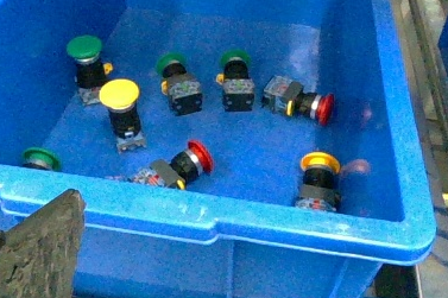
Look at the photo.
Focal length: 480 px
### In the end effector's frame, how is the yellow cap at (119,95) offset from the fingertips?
12.3 centimetres left, 15.7 centimetres down, 34.4 centimetres forward.

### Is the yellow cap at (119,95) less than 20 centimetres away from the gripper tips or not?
No.

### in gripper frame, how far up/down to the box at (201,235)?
10.7 centimetres down.

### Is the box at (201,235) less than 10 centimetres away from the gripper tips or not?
No.

